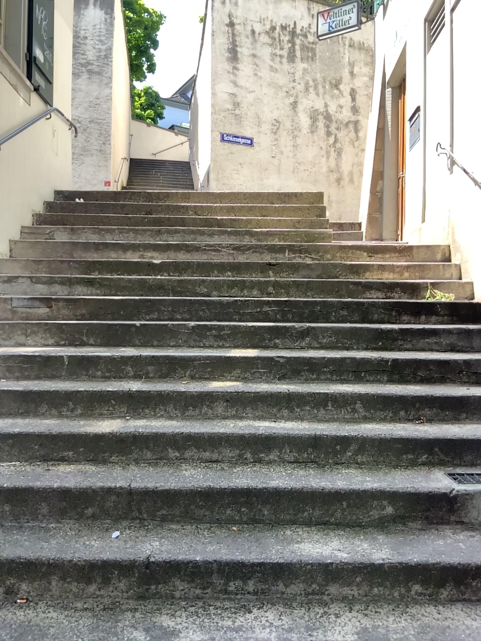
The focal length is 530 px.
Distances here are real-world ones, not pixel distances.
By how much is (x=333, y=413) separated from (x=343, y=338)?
0.83 meters

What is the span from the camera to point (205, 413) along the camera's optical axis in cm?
281

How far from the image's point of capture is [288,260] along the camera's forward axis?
14.9 ft

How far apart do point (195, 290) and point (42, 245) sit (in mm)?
1613

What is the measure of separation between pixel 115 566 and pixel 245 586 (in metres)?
0.50

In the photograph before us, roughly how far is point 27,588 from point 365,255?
140 inches

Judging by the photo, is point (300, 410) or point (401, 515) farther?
point (300, 410)

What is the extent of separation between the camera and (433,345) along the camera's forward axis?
3.41 m

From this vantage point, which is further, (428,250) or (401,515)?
(428,250)

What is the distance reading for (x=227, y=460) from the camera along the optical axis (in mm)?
2500

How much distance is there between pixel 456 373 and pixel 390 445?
82cm

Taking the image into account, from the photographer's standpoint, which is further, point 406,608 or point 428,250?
point 428,250

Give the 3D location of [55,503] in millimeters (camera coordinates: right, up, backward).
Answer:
(-806, -799, -2307)

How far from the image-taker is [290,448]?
2.60 metres

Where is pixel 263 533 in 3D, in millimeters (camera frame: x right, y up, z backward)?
(87, -871, -2164)

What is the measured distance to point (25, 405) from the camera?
2891mm

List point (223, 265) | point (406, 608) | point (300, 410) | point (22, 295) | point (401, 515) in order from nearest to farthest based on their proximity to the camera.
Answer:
point (406, 608), point (401, 515), point (300, 410), point (22, 295), point (223, 265)

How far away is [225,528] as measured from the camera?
7.21 ft

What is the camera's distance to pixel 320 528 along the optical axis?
2.20 m

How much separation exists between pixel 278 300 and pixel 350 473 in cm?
182

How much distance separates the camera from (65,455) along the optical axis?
8.35 feet

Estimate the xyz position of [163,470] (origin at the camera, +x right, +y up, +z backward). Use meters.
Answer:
(-0.36, -0.69, -2.41)

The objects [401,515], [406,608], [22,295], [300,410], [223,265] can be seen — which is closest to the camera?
[406,608]
